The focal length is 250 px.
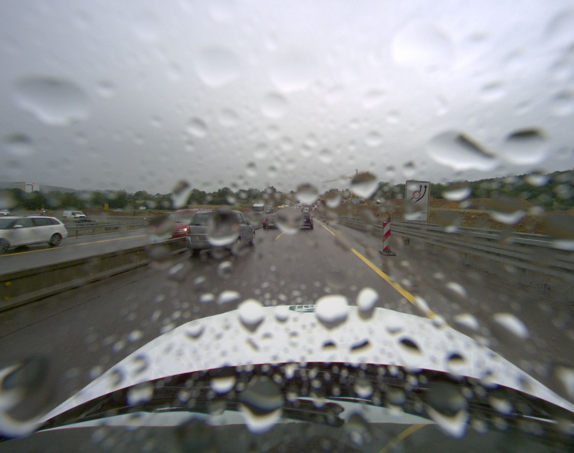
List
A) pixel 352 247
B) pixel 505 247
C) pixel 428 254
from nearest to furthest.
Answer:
pixel 505 247 < pixel 428 254 < pixel 352 247

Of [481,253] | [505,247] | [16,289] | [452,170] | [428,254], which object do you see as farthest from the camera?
[452,170]

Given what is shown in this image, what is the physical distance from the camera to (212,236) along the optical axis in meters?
8.16

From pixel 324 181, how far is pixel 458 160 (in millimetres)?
29803

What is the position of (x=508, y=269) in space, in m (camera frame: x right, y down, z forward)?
(5.93, 1.15, 6.33)

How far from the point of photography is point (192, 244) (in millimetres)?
8148

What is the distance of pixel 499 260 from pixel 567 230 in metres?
10.1

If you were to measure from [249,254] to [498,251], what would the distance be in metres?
7.11

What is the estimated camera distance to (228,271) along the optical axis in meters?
8.29

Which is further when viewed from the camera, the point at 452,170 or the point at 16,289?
the point at 452,170

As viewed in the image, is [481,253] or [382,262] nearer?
[481,253]

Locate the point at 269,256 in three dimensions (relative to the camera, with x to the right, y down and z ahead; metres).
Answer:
(-0.57, 1.00, 8.72)

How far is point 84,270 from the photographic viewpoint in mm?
5795

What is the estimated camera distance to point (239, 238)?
8363 mm

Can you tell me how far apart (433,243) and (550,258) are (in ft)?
14.4

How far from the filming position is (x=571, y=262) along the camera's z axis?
12.8 ft

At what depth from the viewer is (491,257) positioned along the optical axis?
580 cm

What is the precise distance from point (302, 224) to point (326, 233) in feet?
38.6

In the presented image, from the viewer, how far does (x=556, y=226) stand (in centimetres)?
1163

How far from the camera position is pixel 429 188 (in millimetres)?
11791

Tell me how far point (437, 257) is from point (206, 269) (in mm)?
7654

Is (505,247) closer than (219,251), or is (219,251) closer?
(505,247)

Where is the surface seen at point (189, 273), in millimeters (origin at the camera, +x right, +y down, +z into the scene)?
(-2959, 1422, 8039)
